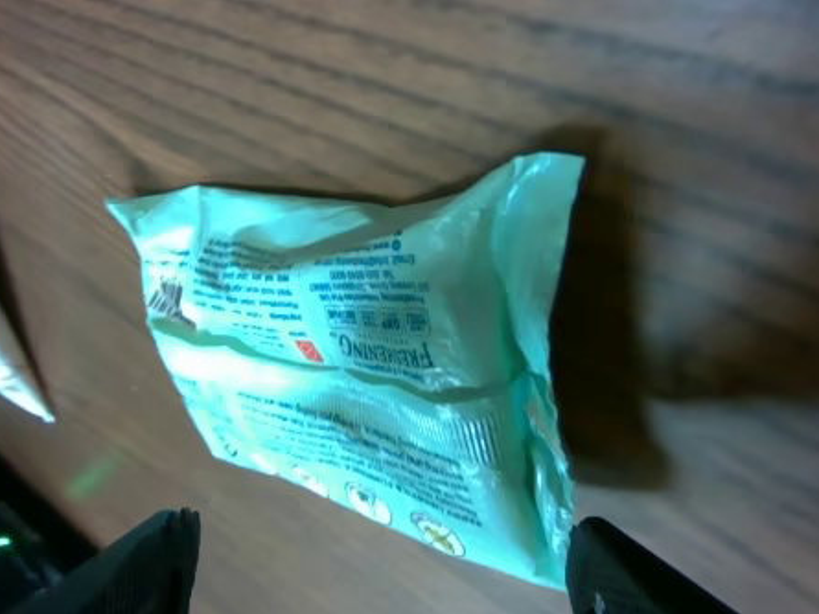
How much higher or lower than the tool line is the mint-green packet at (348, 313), as seen by the wrist camera? Answer in a sentence. In end-effector coordinates, the vertical delta from the gripper's pointing axis to the mint-green packet is 1.1 in up.
Robot, how far forward along the gripper's axis is the mint-green packet from your fingertips? Answer in a sentence. The forward distance from the fingertips along the gripper's axis to the mint-green packet is 1.1 in.
